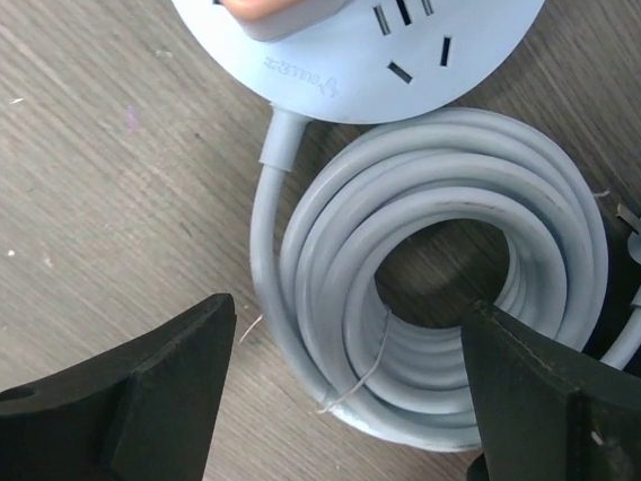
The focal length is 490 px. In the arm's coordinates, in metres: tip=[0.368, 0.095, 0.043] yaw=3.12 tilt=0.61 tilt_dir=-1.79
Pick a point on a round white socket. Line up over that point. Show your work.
Round white socket: pixel (428, 28)
Spot straight below the gripper: (344, 305)
Gap right in the image ≈ 0.023 m
Gap up in the image ≈ 0.079 m
Image right, in the arm's axes = (cos(yaw), sin(yaw)) = (cos(3.12), sin(3.12)) = (-1.000, 0.022)
Image up, in the arm's axes = (-sin(yaw), cos(yaw)) = (-0.022, -1.000)
Move = gap right * image right + gap up * image up = 0.023 * (-1.000, 0.022) + 0.079 * (-0.022, -1.000) = (-0.025, -0.078) m
New position = tip + move = (0.368, 0.095) + (-0.025, -0.078) = (0.343, 0.017) m
Length of the move = sqrt((-0.025)^2 + (-0.078)^2) = 0.082 m
Lined up before moving (within 0.02 m)? 0.082 >= 0.02, so no
